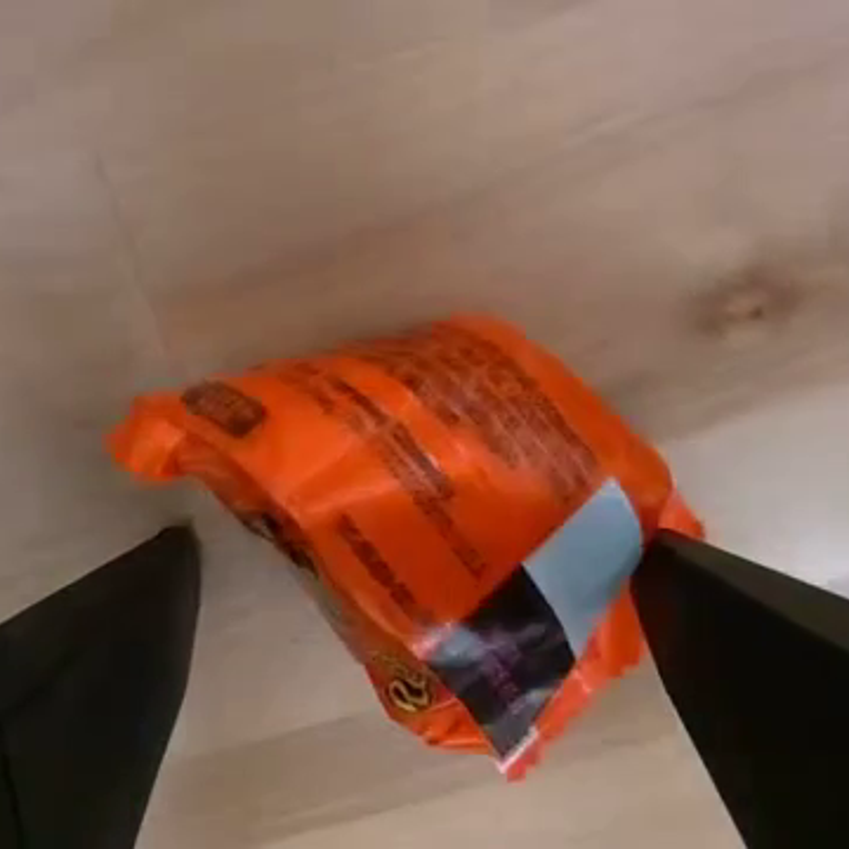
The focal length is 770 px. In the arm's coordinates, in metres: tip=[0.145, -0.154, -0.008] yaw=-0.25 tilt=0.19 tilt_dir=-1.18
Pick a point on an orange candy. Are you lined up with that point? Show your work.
Orange candy: at (406, 531)
Where the gripper would land: (414, 566)
Gap right in the image ≈ -0.005 m
Gap up in the image ≈ 0.021 m
Image right, in the arm's axes = (cos(yaw), sin(yaw)) = (cos(-0.25), sin(-0.25)) = (0.969, -0.247)
Image up, in the arm's axes = (-sin(yaw), cos(yaw)) = (0.247, 0.969)
Move = gap right × image right + gap up × image up = -0.005 × (0.969, -0.247) + 0.021 × (0.247, 0.969) = (0.000, 0.022) m
Goal = tip + move = (0.145, -0.154) + (0.000, 0.022) = (0.145, -0.132) m
Distance to move = √(0.000² + 0.022²) = 0.022 m
Lined up (within 0.02 m)? 0.022 ≥ 0.02, so no
